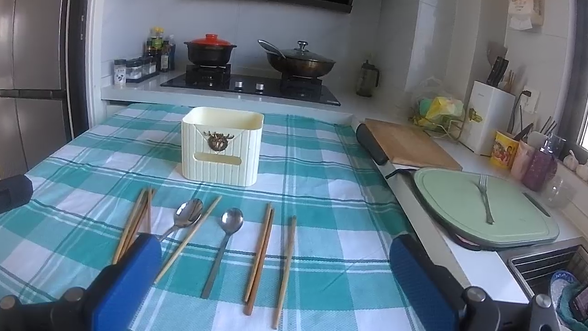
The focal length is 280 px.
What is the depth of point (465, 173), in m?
0.583
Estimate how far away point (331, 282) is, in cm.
35.7
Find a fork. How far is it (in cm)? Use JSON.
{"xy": [482, 177], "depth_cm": 53.2}
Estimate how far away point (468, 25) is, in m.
0.804
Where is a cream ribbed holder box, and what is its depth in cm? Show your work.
Location: (219, 140)
Endpoints: (181, 141), (259, 150)
Size in the image = √((259 - 181)² + (150 - 141)²) = 79 px
Actual size ≈ 15.6 cm
Distance from the camera = focal length · actual size / size in the image = 280 · 15.6 / 79 = 55.3 cm
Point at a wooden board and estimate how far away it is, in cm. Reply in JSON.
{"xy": [407, 144], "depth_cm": 69.9}
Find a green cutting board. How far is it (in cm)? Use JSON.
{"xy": [450, 193], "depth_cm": 47.3}
